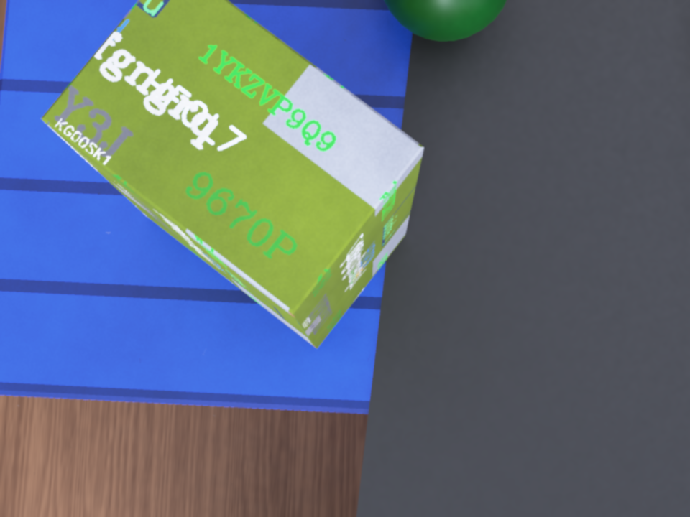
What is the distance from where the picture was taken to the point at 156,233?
20.45 inches

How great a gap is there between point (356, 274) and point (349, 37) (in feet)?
0.47

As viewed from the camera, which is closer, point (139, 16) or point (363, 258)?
point (139, 16)

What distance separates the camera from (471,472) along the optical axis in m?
0.50

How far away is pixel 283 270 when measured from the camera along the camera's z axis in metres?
0.34

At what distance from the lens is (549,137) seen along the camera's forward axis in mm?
521

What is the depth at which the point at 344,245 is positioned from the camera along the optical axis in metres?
0.34

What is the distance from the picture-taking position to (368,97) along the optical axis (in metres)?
0.53

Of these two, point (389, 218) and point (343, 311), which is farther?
point (343, 311)

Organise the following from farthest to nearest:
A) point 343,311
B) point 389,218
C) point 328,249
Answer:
point 343,311 → point 389,218 → point 328,249

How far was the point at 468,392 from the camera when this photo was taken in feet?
1.66

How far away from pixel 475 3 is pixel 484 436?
0.18 metres

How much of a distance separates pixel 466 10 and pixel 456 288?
0.12 metres

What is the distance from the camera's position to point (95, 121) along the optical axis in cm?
35.0

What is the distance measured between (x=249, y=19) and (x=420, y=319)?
196 mm

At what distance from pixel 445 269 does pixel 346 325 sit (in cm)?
4.9

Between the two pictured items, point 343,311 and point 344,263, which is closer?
point 344,263

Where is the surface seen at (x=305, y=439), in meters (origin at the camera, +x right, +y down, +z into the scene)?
(-0.045, 0.207, 1.353)

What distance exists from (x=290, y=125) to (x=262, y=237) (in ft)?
0.11

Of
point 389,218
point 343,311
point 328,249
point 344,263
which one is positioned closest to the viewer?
point 328,249

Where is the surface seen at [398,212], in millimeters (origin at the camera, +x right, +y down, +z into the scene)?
(19, -16, 416)

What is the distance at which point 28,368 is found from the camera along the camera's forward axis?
51.3 centimetres

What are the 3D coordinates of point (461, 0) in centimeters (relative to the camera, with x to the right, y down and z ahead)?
(4.7, -10.4, 48.0)
